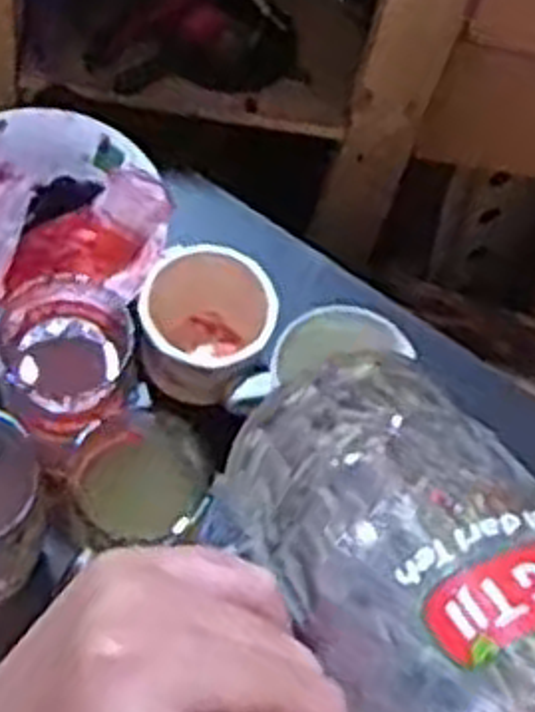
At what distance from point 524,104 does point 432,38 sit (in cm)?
15.1

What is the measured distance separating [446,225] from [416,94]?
20.6 centimetres

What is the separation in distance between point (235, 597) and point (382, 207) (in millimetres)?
732

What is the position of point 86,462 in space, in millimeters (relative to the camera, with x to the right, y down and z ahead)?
(-93, 55, 670)

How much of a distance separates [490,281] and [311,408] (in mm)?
846

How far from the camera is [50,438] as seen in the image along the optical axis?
0.670 meters

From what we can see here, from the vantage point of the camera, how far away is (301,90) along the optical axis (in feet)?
3.084

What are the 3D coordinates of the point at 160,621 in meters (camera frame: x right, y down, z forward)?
(-0.023, 0.057, 0.281)

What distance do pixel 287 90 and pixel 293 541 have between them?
0.658 m

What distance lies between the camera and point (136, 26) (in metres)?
0.916

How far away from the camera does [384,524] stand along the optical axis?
0.302m

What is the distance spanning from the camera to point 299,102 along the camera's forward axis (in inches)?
37.02

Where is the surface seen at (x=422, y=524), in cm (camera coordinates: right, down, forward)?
(3.4, 3.8, 29.7)

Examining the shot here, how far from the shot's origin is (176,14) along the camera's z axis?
3.025ft

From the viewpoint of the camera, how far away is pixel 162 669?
0.898 ft

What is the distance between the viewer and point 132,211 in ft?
2.587

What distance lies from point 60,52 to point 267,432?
620mm

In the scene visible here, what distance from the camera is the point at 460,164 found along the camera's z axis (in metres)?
1.048

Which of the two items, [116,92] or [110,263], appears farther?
[116,92]
